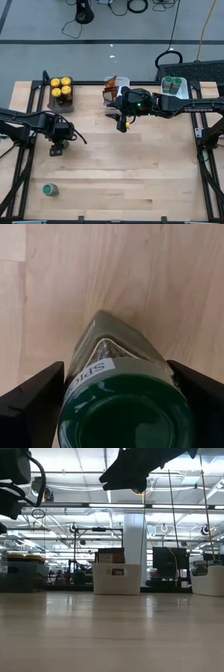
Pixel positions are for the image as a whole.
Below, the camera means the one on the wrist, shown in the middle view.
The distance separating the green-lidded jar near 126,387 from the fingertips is 5 cm.
